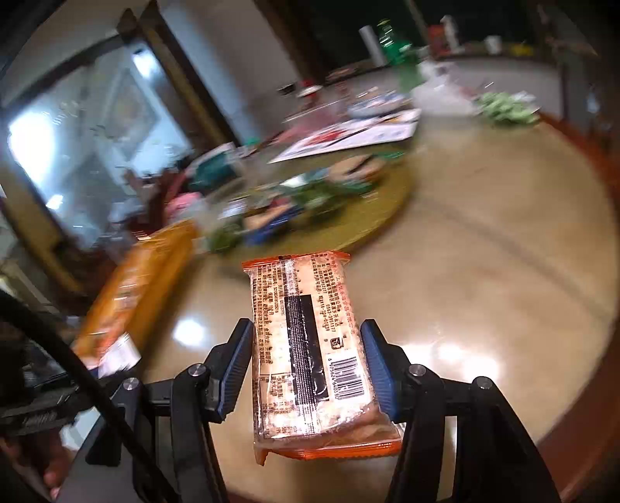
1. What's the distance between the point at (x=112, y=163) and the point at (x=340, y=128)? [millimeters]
Approximately 3999 mm
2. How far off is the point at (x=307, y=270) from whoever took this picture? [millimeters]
Approximately 149 mm
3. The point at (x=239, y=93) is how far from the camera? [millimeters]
Approximately 1548 mm
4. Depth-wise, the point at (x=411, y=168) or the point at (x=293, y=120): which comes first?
The point at (x=411, y=168)
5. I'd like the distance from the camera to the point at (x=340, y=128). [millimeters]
Approximately 517 mm
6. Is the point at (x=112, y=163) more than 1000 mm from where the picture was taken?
Yes
